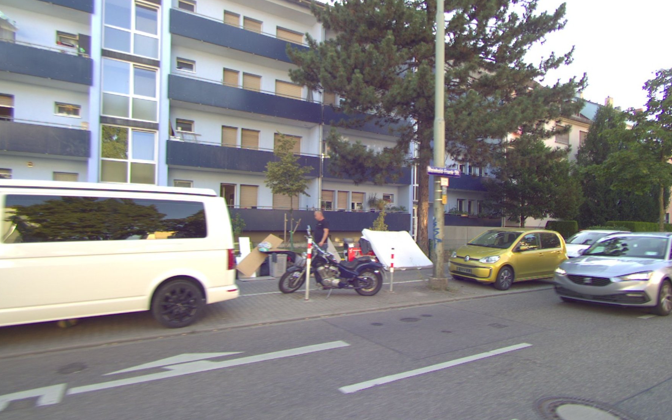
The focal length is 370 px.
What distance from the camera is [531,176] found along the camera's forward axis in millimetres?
21876

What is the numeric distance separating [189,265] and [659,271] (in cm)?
824

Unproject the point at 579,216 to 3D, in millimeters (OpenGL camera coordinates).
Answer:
(19304, -508, -29452)

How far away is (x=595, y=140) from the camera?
98.2 ft

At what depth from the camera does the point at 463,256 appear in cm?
967

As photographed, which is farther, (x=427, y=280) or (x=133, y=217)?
(x=427, y=280)

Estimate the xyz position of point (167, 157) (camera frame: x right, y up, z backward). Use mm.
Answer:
(-7269, 2191, -16273)

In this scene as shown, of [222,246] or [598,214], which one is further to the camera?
[598,214]

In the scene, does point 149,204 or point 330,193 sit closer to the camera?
point 149,204

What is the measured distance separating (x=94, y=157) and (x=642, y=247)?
18239mm

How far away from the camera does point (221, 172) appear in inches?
729

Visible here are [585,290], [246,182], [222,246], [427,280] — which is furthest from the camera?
[246,182]

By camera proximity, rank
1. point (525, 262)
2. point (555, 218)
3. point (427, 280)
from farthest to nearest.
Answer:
point (555, 218) > point (525, 262) > point (427, 280)

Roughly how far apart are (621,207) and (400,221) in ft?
57.4

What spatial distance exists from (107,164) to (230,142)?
548 centimetres

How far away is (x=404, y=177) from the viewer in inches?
905

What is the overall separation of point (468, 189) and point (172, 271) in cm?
2521

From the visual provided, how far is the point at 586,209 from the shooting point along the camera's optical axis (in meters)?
29.2

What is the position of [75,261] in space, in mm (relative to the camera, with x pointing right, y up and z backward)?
(-3352, -640, -4833)

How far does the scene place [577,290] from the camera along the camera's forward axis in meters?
8.27

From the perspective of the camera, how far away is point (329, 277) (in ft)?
25.6

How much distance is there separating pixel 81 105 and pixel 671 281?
19747mm

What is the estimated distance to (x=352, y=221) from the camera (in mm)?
21052
